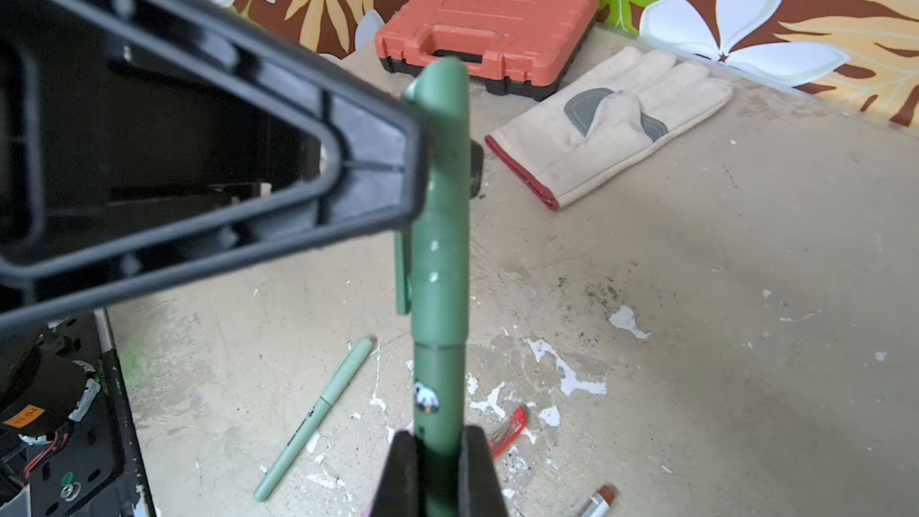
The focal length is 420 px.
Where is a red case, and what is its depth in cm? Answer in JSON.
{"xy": [509, 22], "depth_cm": 53.4}
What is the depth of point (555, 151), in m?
0.45
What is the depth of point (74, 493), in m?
0.34
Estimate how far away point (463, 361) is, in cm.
8.9
